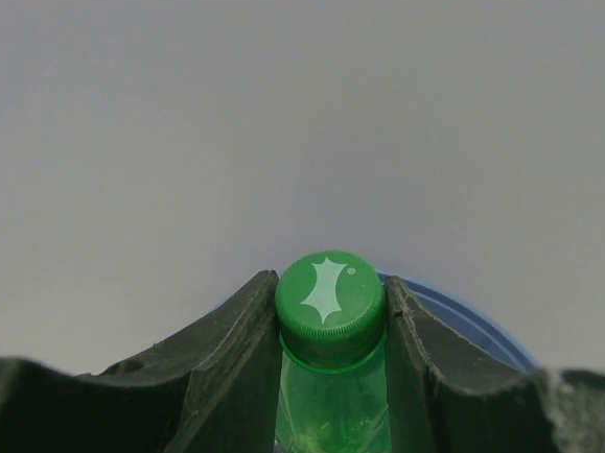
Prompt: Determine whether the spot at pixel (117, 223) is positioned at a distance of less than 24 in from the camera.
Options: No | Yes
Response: Yes

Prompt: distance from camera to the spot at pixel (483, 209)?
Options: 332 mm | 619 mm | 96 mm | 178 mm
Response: 332 mm

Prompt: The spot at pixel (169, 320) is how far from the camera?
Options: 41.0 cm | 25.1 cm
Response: 41.0 cm

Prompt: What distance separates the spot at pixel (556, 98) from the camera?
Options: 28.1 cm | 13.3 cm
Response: 28.1 cm

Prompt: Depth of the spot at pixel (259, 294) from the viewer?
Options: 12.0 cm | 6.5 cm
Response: 12.0 cm

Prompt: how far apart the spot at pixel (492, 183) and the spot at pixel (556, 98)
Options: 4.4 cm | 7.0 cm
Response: 7.0 cm

